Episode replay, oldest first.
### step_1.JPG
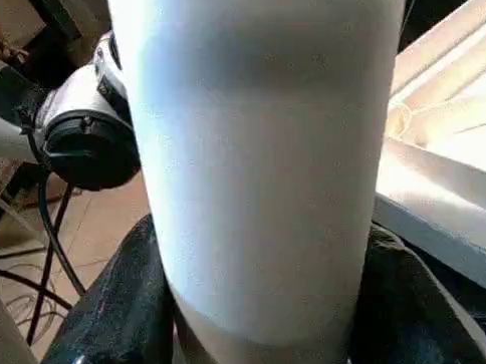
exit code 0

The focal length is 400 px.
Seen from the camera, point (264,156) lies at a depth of 5.1 cm.
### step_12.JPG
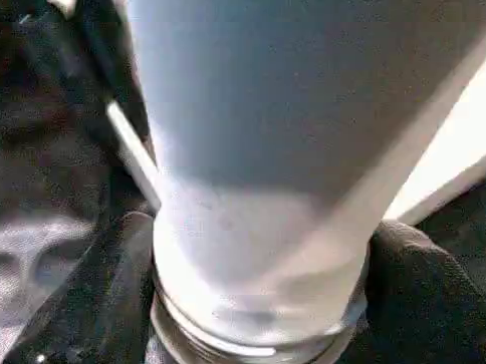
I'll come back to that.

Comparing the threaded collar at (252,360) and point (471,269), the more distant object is point (471,269).
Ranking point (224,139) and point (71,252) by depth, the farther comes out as point (71,252).
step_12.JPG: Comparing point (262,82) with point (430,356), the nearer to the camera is point (262,82).
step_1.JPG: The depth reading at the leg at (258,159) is 5.2 cm.
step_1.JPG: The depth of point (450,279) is 22.3 cm.
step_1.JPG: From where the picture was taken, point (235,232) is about 5.7 cm away.
